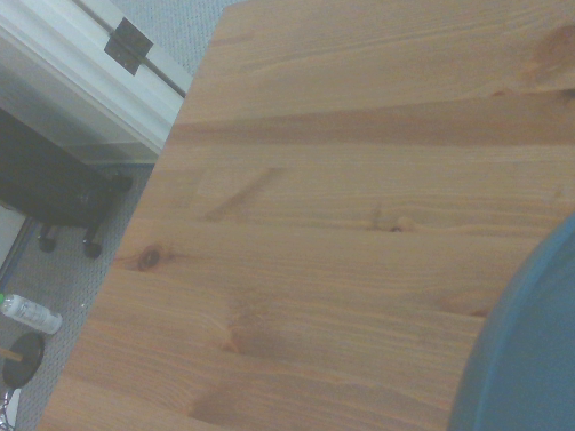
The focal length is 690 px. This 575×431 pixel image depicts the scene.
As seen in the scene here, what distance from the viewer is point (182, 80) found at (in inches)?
81.58

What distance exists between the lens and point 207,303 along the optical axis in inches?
19.29

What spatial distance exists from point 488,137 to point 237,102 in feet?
0.800

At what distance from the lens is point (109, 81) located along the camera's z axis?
6.175ft

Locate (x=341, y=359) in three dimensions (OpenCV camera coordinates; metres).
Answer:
(0.031, 0.084, 0.399)

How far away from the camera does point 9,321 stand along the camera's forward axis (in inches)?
88.89

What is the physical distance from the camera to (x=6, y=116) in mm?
1914

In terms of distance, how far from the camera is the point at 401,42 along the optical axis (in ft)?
1.653

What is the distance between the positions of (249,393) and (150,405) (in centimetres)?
8.7

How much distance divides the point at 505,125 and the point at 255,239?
18.6 cm

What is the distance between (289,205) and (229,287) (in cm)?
7.2

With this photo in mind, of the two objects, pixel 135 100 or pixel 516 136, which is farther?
pixel 135 100

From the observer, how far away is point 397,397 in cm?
36.6

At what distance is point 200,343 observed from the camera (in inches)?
18.66

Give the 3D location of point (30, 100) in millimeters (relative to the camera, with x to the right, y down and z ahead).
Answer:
(-773, -346, 2118)

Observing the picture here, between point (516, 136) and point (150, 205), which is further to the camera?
point (150, 205)

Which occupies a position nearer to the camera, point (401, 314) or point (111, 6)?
point (401, 314)

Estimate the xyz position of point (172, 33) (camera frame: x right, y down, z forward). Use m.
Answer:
(-0.410, -0.646, 2.505)

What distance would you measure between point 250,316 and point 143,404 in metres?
0.101

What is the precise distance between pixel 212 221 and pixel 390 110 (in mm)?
160

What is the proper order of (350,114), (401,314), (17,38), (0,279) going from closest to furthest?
(401,314)
(350,114)
(17,38)
(0,279)

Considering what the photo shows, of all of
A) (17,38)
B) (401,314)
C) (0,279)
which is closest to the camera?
(401,314)

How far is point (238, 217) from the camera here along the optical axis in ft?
1.692
